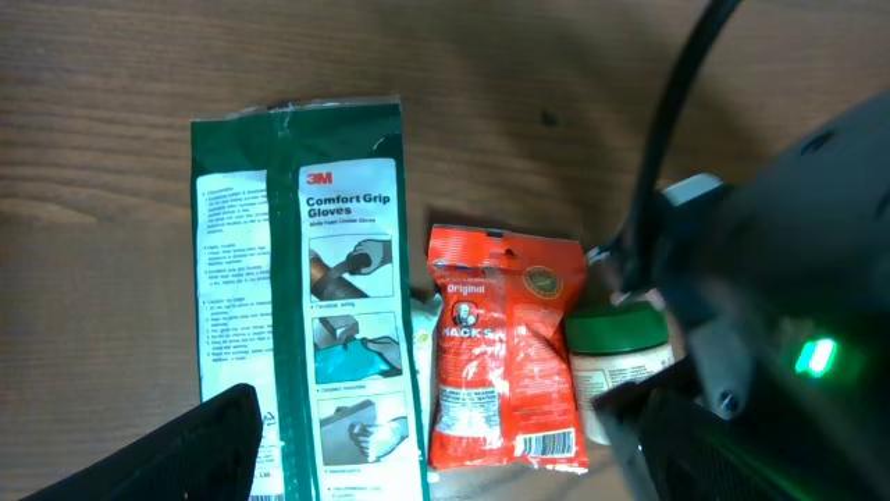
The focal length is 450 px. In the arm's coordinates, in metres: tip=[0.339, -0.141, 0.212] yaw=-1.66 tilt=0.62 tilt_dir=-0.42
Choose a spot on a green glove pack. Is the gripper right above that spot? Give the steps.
Green glove pack: at (298, 167)
Where the gripper would land: (379, 343)
Error right in the image ≈ -0.052 m
Error up in the image ≈ 0.107 m
Image right, in the arm's axes = (cos(yaw), sin(yaw)) = (cos(-1.66), sin(-1.66)) = (-0.089, -0.996)
Image up, in the arm's axes = (-sin(yaw), cos(yaw)) = (0.996, -0.089)
Move = error right · image right + error up · image up = -0.052 · (-0.089, -0.996) + 0.107 · (0.996, -0.089) = (0.111, 0.042) m
New position = tip + move = (0.339, -0.141) + (0.111, 0.042) = (0.450, -0.099) m
Length of the move = √(0.111² + 0.042²) = 0.119 m
Lined up (within 0.02 m)? 0.119 ≥ 0.02, so no
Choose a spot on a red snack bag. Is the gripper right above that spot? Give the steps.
Red snack bag: at (508, 276)
Where the gripper would land: (379, 343)
Error right in the image ≈ 0.085 m
Error up in the image ≈ 0.043 m
Image right, in the arm's axes = (cos(yaw), sin(yaw)) = (cos(-1.66), sin(-1.66)) = (-0.089, -0.996)
Image up, in the arm's axes = (-sin(yaw), cos(yaw)) = (0.996, -0.089)
Move = error right · image right + error up · image up = 0.085 · (-0.089, -0.996) + 0.043 · (0.996, -0.089) = (0.035, -0.088) m
New position = tip + move = (0.339, -0.141) + (0.035, -0.088) = (0.374, -0.229) m
Length of the move = √(0.035² + (-0.088)²) = 0.095 m
Lined up (within 0.02 m)? 0.095 ≥ 0.02, so no
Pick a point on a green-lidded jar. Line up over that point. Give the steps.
Green-lidded jar: at (616, 334)
Where the gripper would land: (379, 343)
Error right in the image ≈ 0.145 m
Error up in the image ≈ 0.006 m
Image right, in the arm's axes = (cos(yaw), sin(yaw)) = (cos(-1.66), sin(-1.66)) = (-0.089, -0.996)
Image up, in the arm's axes = (-sin(yaw), cos(yaw)) = (0.996, -0.089)
Move = error right · image right + error up · image up = 0.145 · (-0.089, -0.996) + 0.006 · (0.996, -0.089) = (-0.007, -0.145) m
New position = tip + move = (0.339, -0.141) + (-0.007, -0.145) = (0.332, -0.286) m
Length of the move = √((-0.007)² + (-0.145)²) = 0.145 m
Already lined up (within 0.02 m)? 0.145 ≥ 0.02, so no
